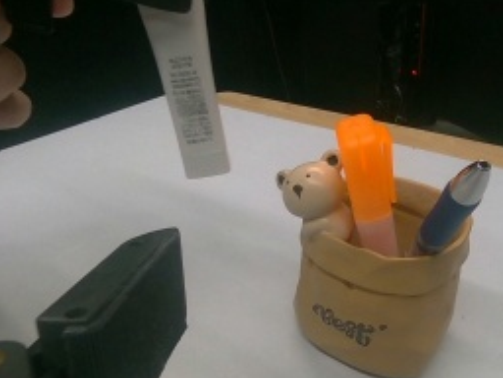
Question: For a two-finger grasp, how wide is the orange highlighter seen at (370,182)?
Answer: 1.8 centimeters

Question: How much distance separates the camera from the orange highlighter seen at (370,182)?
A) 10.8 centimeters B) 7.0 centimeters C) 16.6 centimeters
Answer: C

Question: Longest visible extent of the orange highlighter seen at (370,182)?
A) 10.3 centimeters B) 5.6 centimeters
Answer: B

